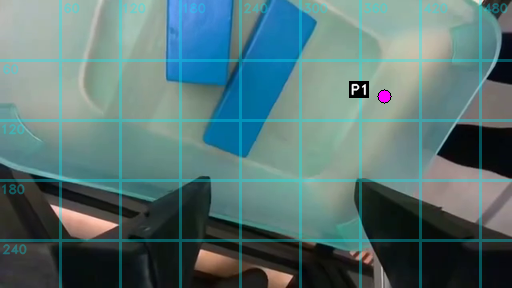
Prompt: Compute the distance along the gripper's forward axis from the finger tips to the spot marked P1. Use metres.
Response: 0.084 metres

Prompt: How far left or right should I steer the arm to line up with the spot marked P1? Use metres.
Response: 0.077 metres right

